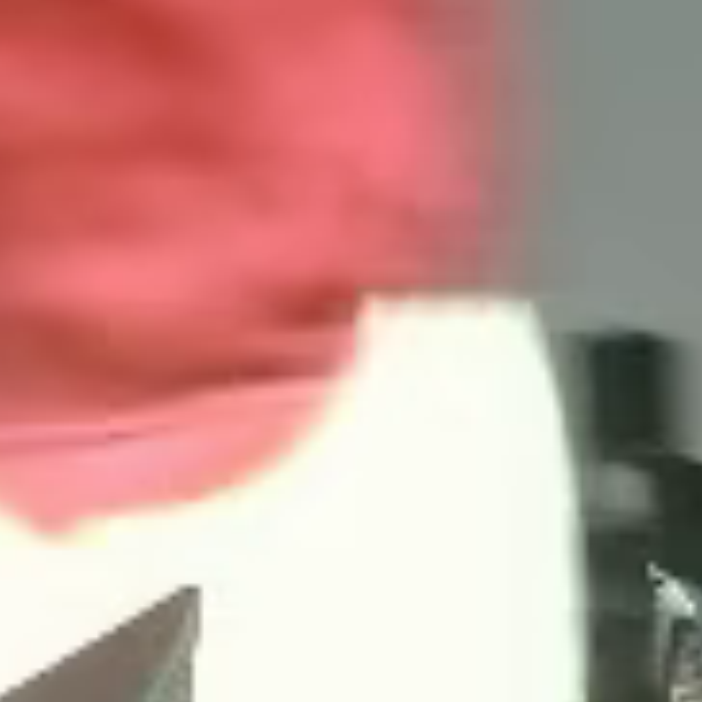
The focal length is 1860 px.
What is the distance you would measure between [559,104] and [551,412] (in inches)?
2.47

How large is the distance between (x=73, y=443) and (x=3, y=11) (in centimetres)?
8.2

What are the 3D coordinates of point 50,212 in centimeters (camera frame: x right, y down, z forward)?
(-5.5, -2.6, 34.3)

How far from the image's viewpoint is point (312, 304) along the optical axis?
342 millimetres

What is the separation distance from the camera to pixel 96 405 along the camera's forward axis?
33.9cm

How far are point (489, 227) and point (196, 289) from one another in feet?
0.22

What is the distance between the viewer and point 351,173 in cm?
34.6

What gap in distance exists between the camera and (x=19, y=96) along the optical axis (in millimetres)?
346

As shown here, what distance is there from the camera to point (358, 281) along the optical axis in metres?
0.34

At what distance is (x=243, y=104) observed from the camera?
13.61 inches

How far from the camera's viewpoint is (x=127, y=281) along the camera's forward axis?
339 mm

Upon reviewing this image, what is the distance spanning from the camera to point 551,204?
37.6 centimetres

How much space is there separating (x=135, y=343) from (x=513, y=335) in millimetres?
81

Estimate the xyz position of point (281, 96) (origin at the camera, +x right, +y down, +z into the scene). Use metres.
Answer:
(-0.013, -0.048, 0.346)

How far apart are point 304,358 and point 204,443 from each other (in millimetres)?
24

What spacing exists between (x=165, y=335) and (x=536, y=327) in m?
0.08

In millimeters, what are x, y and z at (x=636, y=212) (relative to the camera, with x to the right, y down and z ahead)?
(58, -28, 374)

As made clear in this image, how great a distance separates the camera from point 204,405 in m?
0.34
